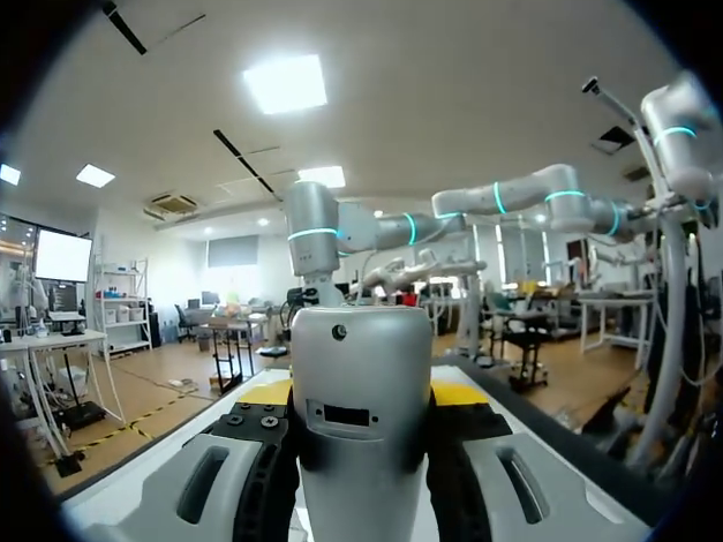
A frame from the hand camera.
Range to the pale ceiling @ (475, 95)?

Depth: 160.2 cm.

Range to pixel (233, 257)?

Depth: 482.9 cm.

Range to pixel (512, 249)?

Depth: 428.7 cm.

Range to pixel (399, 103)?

Depth: 184.0 cm.

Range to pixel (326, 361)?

Depth: 7.2 cm.

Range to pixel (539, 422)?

Depth: 26.9 cm.

